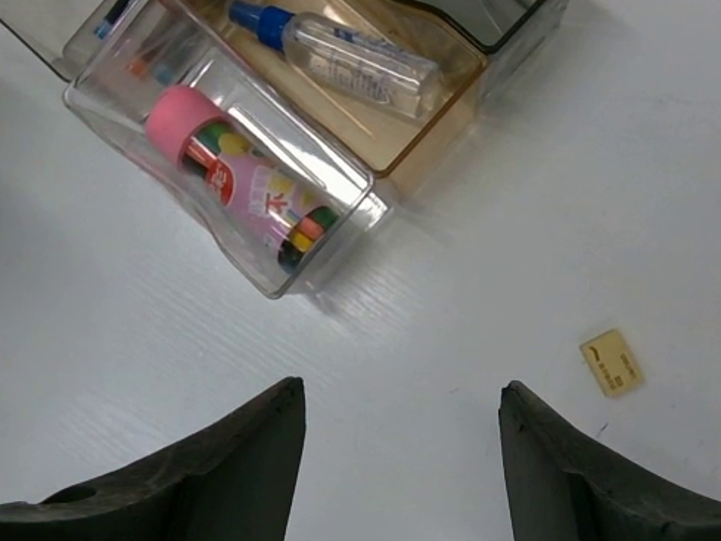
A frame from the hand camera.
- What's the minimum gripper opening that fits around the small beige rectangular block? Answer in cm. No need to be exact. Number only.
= 2
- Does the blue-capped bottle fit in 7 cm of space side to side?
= Yep
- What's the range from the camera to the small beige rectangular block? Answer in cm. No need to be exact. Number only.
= 32
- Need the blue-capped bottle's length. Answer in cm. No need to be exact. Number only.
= 13
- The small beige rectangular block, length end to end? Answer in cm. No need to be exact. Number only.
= 3
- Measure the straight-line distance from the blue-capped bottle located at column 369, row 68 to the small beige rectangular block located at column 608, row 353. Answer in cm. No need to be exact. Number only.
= 21
